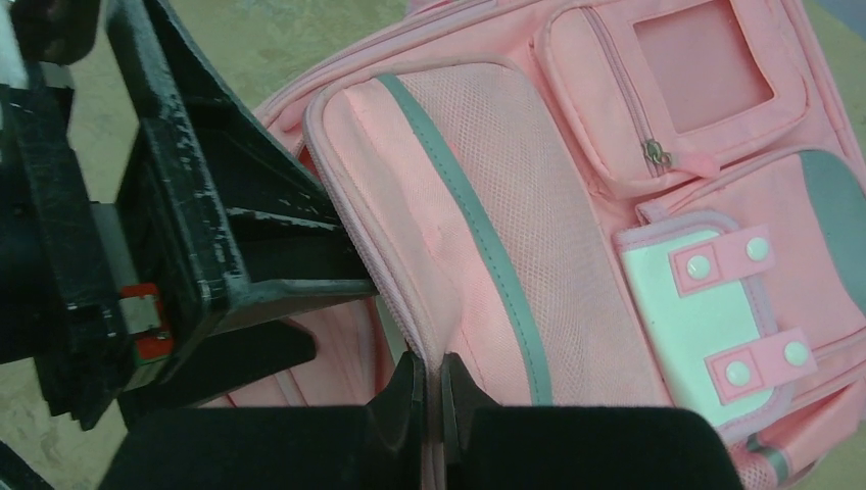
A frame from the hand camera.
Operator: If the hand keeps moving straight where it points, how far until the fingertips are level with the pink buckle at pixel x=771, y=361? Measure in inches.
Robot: 1.5
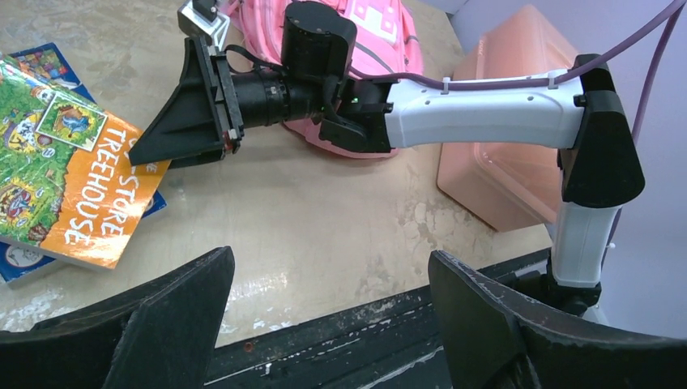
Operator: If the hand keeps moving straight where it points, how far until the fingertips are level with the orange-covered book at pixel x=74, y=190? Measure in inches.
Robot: 4.4
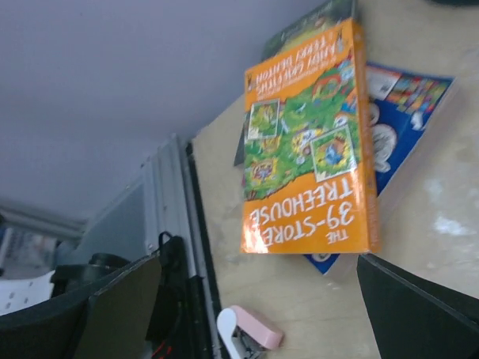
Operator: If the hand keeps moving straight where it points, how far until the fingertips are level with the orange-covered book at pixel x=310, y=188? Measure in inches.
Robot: 5.0
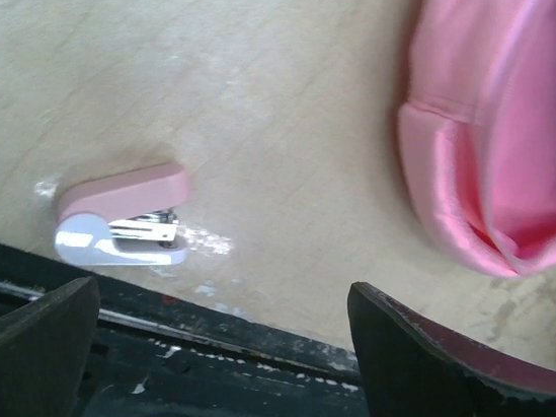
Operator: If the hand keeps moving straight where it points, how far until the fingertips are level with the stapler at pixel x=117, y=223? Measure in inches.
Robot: 2.1
